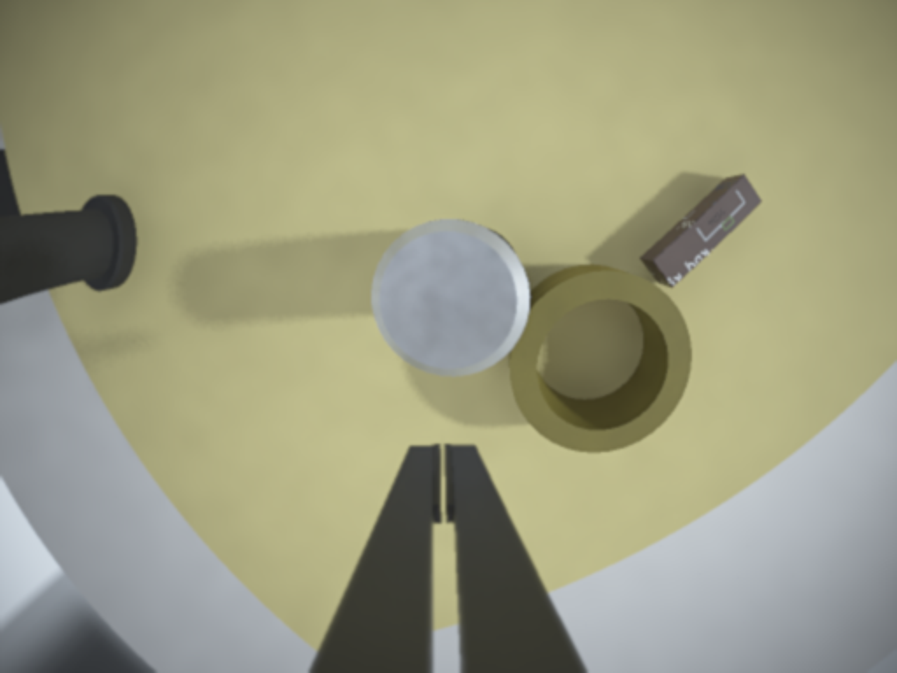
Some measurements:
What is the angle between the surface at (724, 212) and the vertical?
about 90 degrees

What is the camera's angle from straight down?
about 16 degrees

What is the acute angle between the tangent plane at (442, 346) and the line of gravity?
about 90 degrees

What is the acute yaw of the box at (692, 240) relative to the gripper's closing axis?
about 43 degrees

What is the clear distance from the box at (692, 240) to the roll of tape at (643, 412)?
about 0.4 inches

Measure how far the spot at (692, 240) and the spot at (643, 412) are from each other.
about 4.1 inches

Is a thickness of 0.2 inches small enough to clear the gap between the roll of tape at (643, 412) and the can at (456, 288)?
yes

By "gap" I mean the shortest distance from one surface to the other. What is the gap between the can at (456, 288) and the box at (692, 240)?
about 3.1 inches

